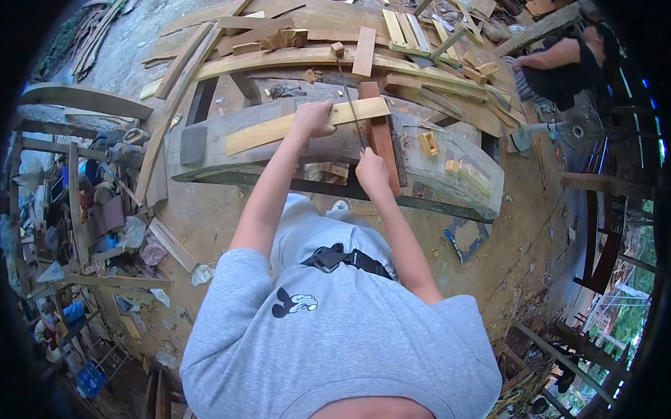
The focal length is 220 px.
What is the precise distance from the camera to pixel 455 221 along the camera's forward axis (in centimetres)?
140.4

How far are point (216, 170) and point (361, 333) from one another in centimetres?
51.5

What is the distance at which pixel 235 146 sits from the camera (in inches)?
16.45

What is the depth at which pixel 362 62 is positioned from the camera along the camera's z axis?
512 millimetres

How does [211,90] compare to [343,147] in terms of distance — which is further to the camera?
[211,90]

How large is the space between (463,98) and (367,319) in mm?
777

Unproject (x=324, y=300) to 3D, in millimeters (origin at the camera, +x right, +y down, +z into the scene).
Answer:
(-12, 101, 231)

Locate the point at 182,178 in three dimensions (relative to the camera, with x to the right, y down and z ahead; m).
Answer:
(-0.419, -0.088, 0.490)

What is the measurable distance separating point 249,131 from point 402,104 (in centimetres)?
111.2

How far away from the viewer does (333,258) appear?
1.155 ft

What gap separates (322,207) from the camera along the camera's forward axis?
129.9 centimetres

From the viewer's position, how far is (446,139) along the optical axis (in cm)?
55.1

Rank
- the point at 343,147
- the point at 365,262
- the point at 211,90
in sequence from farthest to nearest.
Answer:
the point at 211,90
the point at 343,147
the point at 365,262

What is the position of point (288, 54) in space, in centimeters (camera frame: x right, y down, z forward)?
(-13.6, -45.6, 51.5)

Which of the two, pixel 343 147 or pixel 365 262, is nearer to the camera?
pixel 365 262

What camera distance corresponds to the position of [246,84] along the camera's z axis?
2.927 ft

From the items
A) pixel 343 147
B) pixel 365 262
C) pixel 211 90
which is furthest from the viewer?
pixel 211 90

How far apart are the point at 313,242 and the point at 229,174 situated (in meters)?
0.324

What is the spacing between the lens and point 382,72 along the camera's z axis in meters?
0.557

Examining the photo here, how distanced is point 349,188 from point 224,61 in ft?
1.838

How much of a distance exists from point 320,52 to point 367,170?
0.418 metres

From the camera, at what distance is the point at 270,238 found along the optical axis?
31.2 cm
